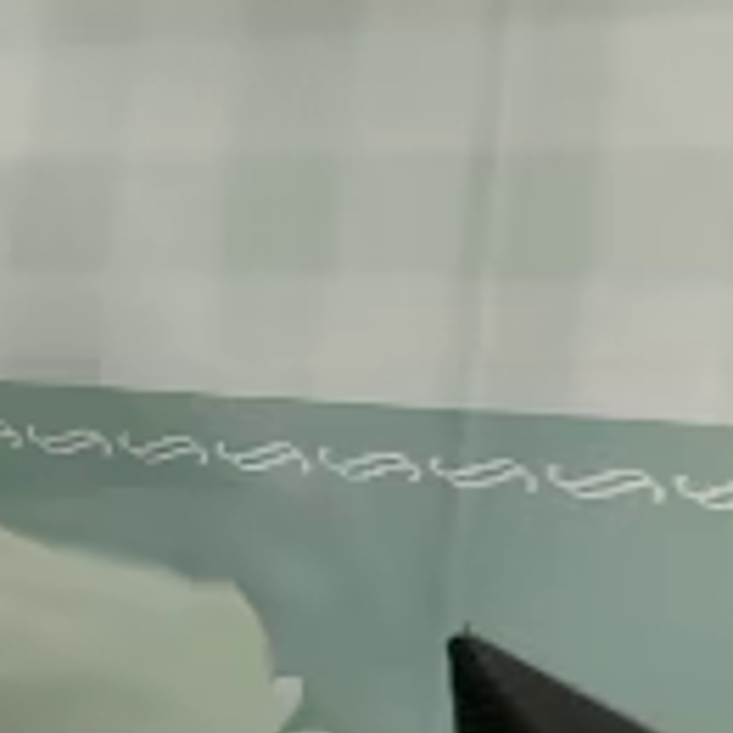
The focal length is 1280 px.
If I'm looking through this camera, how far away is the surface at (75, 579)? Depth: 41.7 cm.
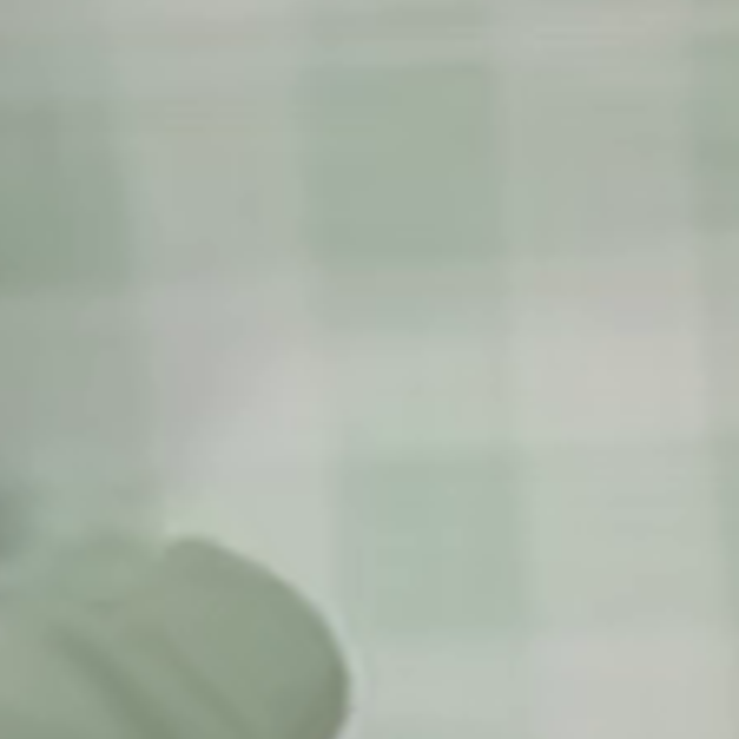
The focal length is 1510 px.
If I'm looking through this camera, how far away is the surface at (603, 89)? Depth: 34.2 cm.
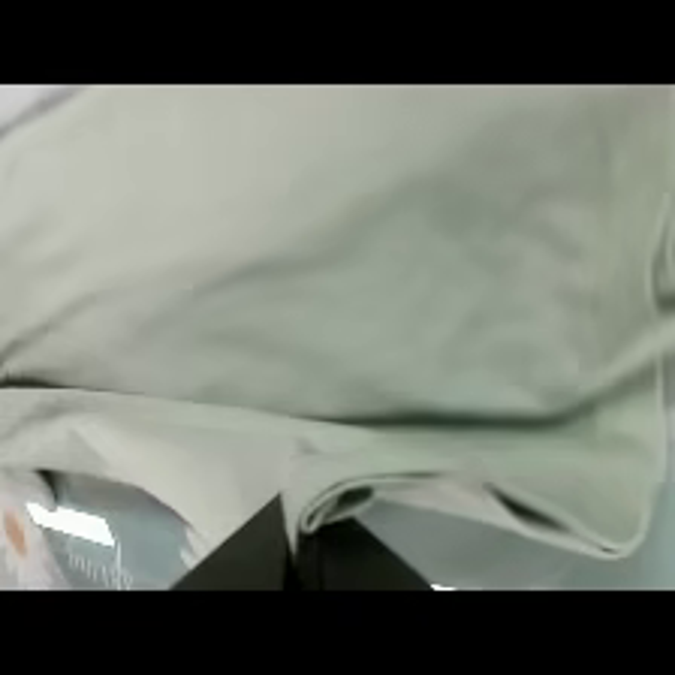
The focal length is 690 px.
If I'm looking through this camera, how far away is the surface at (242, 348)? Depth: 32.4 cm.
